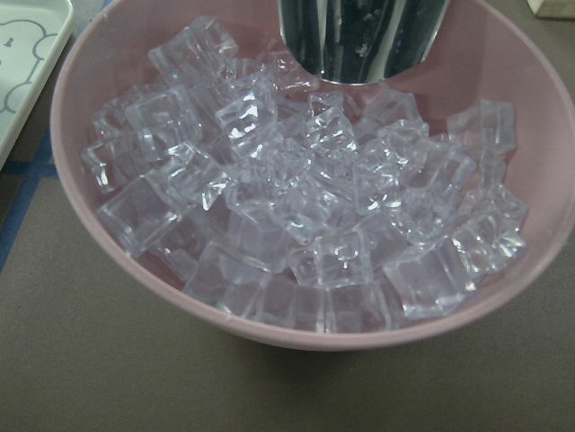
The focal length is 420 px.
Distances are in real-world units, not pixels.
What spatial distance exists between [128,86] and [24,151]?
0.112m

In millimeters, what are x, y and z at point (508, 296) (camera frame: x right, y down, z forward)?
(70, 25, 132)

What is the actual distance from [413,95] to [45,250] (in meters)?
0.213

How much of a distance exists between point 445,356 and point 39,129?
10.64 inches

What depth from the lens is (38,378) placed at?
0.191 m

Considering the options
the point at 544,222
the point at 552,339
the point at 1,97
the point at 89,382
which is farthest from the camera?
the point at 1,97

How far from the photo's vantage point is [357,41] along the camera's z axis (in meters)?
0.166

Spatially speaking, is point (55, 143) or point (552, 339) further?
point (552, 339)

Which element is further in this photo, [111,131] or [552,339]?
[552,339]

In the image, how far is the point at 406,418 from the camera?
19.4 centimetres

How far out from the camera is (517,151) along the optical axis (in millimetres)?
190

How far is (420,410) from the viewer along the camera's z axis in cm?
19.6

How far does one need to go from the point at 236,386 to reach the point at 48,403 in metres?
0.084

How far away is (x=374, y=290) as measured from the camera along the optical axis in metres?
0.162

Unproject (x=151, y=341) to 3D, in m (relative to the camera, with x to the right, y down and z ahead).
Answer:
(-0.066, 0.060, 0.203)

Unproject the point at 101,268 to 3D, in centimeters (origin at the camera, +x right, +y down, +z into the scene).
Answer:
(-9.8, 2.6, 21.9)

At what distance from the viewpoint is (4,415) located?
7.20 inches

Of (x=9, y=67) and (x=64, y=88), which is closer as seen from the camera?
(x=64, y=88)

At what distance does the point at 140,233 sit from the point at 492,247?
13.5 centimetres

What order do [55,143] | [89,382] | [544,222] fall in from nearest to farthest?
[55,143]
[544,222]
[89,382]

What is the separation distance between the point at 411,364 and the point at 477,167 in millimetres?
100

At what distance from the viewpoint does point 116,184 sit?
0.160 metres

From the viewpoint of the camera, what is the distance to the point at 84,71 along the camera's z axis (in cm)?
16.1
